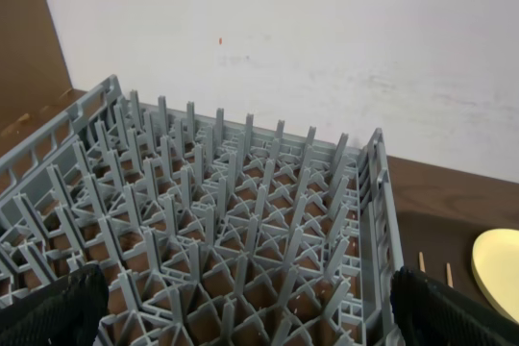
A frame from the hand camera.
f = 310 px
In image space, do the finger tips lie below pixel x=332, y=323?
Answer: No
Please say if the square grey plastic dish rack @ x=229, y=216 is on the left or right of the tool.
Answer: Left
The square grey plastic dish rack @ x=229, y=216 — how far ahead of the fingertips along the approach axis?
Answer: 30.9 centimeters
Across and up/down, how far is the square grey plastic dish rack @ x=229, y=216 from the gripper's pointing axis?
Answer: Left: 2.4 centimeters, then down: 18.3 centimeters
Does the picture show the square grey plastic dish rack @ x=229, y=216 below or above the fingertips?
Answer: Above
